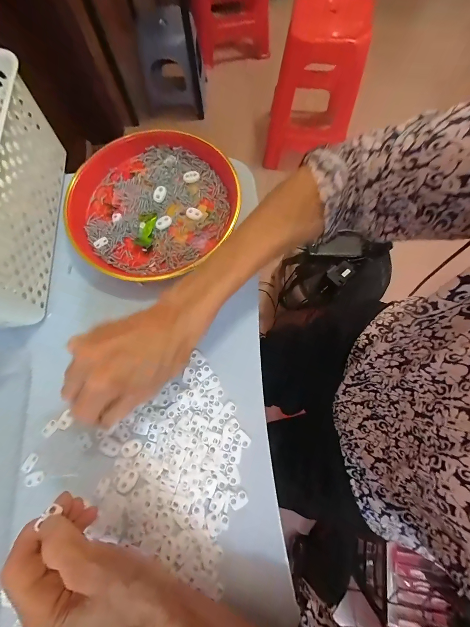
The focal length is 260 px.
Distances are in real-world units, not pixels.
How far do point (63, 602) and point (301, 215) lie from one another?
34.3 centimetres

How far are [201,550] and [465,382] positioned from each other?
10.92 inches

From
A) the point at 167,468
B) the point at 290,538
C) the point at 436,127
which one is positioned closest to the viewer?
the point at 436,127

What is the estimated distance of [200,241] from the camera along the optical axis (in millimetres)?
338

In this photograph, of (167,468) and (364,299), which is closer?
(167,468)

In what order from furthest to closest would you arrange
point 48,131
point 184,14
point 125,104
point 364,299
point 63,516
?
point 125,104
point 184,14
point 364,299
point 48,131
point 63,516

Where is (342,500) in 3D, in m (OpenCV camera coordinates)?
(0.161, 0.280, 0.389)

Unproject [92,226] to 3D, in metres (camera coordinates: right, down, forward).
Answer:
(-0.190, -0.116, 0.348)

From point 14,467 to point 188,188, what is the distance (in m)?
0.383

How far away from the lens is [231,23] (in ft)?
5.170

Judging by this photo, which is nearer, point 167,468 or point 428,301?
point 428,301

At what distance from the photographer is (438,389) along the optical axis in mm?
248

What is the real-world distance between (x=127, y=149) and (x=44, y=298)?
233mm

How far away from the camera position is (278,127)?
117.1cm

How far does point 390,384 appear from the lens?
309 mm

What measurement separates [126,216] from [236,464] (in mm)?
333

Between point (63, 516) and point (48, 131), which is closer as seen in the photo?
point (63, 516)

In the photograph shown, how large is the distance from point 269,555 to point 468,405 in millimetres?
222

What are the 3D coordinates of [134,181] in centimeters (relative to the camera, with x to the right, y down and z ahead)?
(-14.3, -18.7, 36.8)

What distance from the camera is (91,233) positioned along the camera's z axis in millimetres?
344

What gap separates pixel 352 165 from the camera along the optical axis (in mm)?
224

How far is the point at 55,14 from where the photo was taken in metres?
1.099

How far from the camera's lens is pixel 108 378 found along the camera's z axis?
0.192 meters
